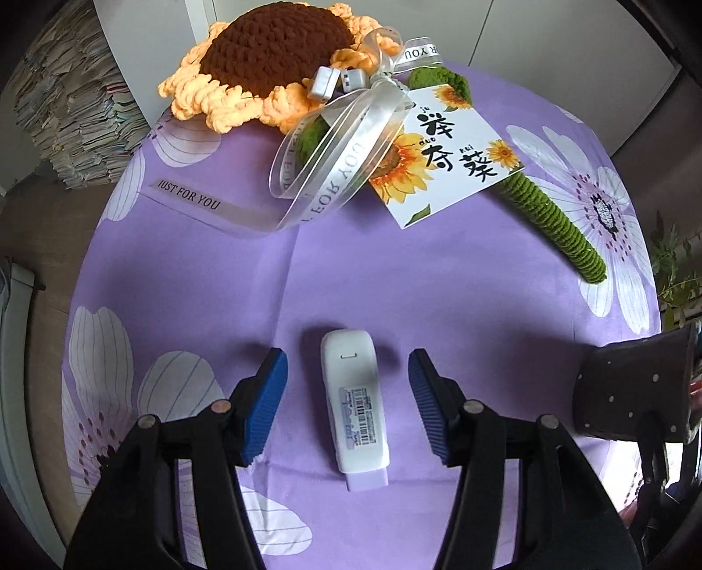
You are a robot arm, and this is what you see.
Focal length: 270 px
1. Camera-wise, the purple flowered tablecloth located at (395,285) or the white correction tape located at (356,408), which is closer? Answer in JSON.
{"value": "white correction tape"}
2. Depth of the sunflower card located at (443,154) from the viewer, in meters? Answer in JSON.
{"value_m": 0.141}
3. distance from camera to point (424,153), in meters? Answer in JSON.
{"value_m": 0.140}
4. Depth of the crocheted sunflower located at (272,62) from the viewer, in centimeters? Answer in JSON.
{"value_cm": 13.2}
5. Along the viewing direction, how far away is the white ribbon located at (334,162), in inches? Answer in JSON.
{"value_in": 4.7}
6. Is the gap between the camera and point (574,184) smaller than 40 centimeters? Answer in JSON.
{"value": true}
